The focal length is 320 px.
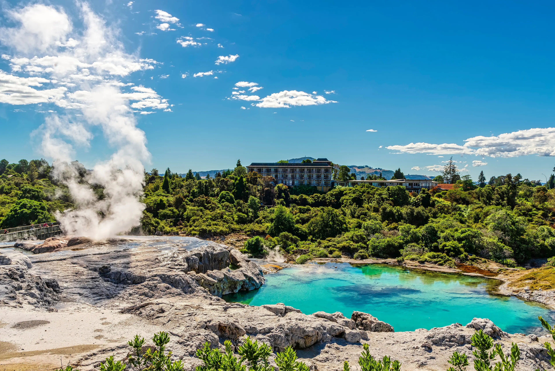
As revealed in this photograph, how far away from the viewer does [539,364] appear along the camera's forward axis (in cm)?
1254

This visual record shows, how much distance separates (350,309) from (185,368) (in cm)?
1797

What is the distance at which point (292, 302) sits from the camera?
86.5ft

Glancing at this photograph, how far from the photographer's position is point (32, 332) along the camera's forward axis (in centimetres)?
1270

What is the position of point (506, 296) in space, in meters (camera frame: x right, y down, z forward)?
(19.80, 9.64, 27.84)

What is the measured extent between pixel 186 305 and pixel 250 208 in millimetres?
42738

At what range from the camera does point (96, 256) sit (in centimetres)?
2231

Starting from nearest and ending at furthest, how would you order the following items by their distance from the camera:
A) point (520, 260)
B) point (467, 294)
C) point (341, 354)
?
point (341, 354)
point (467, 294)
point (520, 260)

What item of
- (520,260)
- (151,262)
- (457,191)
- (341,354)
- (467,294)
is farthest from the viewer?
(457,191)

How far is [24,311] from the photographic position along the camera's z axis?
15.0 meters

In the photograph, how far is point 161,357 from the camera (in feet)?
26.9

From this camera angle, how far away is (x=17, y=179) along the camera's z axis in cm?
5822

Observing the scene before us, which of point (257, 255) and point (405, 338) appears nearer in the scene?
point (405, 338)

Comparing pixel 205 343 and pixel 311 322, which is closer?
pixel 205 343

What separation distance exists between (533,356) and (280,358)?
11.8 m

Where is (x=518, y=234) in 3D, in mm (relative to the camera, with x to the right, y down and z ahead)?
(30290, 6193, 40469)

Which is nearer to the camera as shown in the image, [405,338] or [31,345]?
[31,345]

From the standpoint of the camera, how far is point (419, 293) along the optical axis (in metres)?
29.4

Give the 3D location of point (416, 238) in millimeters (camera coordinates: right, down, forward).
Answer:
(19079, 7317, 44062)

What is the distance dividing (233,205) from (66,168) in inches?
1123

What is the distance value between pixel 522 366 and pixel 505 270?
27.6 metres

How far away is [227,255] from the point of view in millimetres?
29484

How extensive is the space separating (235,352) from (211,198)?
159 feet
